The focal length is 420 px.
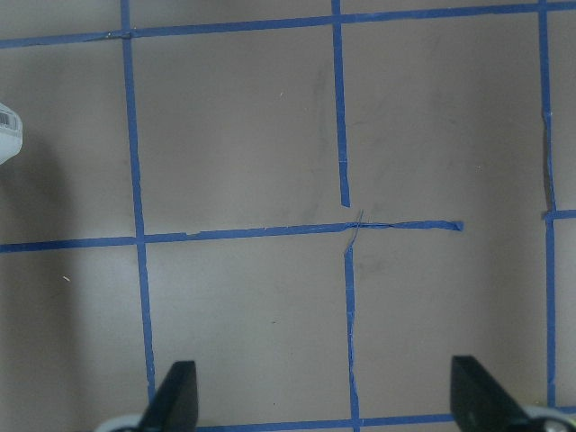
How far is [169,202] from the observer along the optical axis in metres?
0.494

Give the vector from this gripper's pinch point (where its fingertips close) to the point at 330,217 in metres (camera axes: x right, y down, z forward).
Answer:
(0.037, -0.058, 0.332)

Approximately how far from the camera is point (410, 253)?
1.619 ft

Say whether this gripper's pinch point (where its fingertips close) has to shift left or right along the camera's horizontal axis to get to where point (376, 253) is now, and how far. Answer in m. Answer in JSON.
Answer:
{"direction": "right", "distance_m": 0.091}

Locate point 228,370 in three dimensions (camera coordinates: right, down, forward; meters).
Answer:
(-0.074, 0.185, 0.505)

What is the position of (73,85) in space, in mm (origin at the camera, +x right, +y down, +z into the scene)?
(-252, -154, 487)

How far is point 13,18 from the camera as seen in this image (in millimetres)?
483

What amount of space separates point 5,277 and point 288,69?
0.419 metres

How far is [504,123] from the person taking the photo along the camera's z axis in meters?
0.482

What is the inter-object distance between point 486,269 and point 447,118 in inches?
7.22

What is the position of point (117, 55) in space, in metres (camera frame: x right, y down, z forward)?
(-0.199, -0.188, 0.484)

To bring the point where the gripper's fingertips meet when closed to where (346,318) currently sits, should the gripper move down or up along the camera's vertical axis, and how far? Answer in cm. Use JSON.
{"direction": "down", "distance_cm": 6.2}

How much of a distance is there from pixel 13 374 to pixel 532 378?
0.630 m

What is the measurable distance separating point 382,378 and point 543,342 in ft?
0.646

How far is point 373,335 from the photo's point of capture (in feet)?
1.641

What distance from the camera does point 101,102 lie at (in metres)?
0.487

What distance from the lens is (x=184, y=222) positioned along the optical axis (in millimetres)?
495

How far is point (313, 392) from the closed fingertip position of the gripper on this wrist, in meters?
0.379

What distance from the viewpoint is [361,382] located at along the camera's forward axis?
0.504 metres

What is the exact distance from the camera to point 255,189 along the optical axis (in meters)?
0.491

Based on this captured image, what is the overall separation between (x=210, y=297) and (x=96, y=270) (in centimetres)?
14.0

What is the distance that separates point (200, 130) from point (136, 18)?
0.485ft
